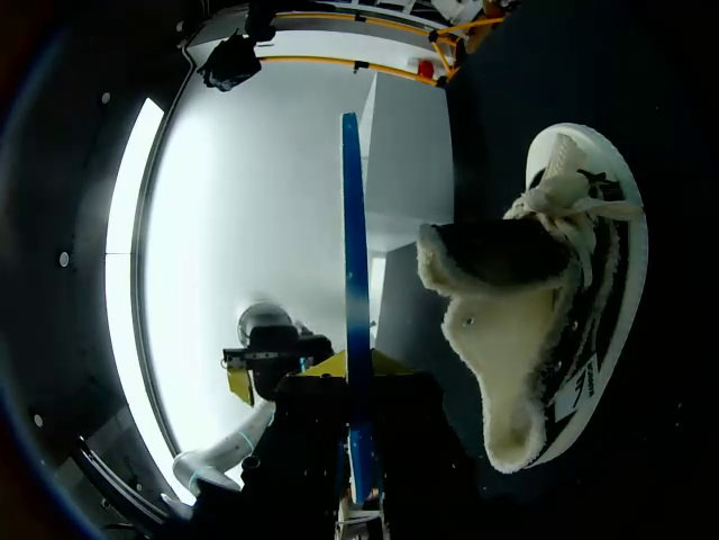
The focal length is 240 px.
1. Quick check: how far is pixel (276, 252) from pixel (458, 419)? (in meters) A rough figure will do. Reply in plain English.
The Euclidean distance from pixel (276, 252) to pixel (458, 419) measures 1.4 metres.
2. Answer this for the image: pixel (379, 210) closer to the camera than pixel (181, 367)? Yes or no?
yes
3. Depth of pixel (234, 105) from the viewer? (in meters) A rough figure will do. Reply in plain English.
Pixel (234, 105) appears at a camera distance of 1.4 metres.
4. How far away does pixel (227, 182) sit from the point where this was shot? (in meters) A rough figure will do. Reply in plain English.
Relative to the camera, pixel (227, 182) sits at a depth of 1.4 metres.
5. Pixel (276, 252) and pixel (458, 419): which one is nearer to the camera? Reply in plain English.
Out of pixel (276, 252) and pixel (458, 419), closest to the camera is pixel (458, 419).
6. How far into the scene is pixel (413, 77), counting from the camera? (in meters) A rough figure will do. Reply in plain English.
The camera is separated from pixel (413, 77) by 1.1 metres.
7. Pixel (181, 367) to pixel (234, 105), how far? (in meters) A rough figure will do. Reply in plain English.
The straight-line distance between pixel (181, 367) and pixel (234, 105) is 2.1 metres.
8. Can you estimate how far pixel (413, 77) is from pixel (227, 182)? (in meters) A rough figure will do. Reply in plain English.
The estimated distance from pixel (413, 77) to pixel (227, 182) is 1.4 metres.
